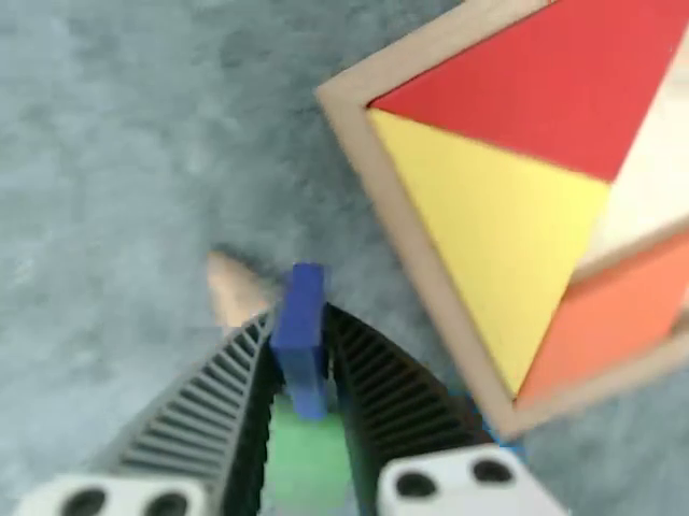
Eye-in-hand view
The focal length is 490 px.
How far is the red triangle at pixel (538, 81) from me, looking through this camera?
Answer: 0.120 m
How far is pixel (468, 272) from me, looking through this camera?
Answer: 0.136 m
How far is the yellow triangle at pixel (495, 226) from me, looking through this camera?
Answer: 0.134 m
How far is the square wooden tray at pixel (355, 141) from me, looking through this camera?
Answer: 0.127 m
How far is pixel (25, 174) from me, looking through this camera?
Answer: 0.145 m
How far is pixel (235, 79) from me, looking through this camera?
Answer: 0.137 m
